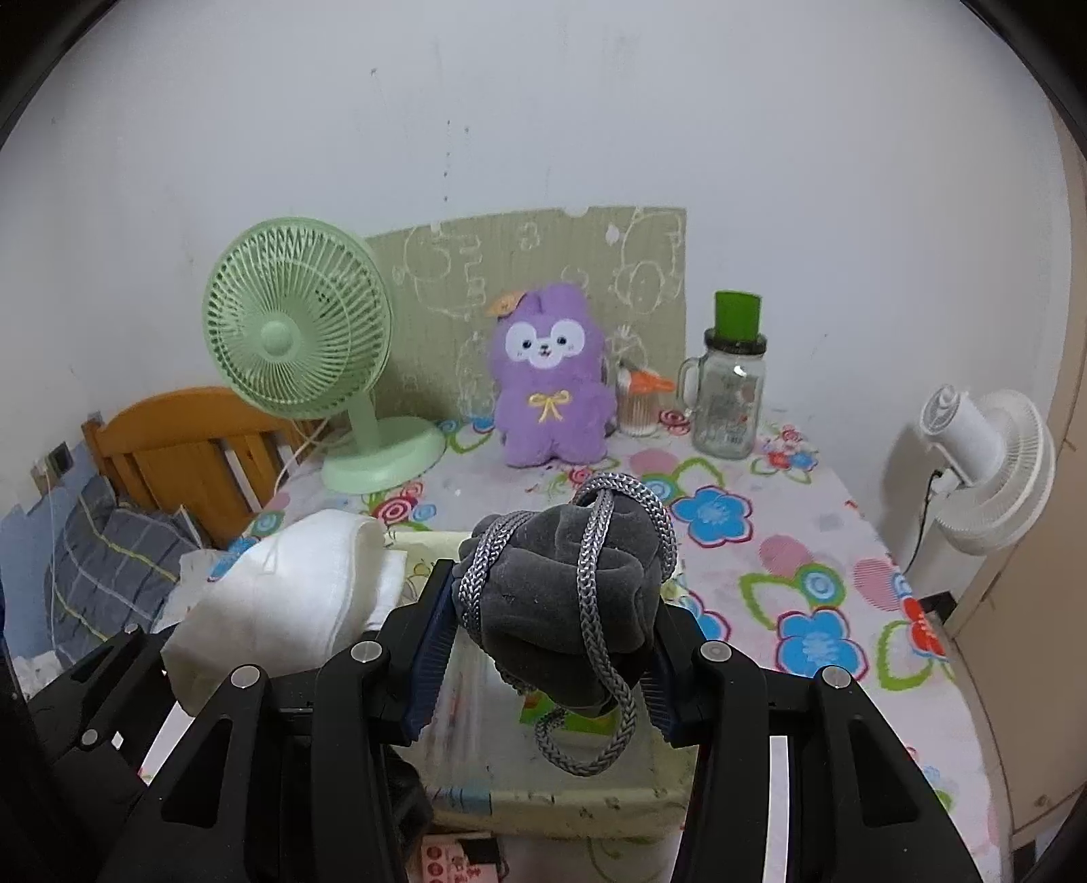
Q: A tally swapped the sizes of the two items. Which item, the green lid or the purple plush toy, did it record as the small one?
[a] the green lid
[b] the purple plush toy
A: b
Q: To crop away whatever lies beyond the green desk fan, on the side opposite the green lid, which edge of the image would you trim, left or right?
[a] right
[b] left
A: b
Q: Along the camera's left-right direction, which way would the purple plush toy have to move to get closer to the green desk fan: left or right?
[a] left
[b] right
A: a
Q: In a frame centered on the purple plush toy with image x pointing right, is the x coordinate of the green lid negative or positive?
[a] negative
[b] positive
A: b
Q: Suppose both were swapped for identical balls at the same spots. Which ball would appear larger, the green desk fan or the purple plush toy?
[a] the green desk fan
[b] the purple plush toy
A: a
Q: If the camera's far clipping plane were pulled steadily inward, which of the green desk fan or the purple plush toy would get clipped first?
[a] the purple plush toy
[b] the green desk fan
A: a
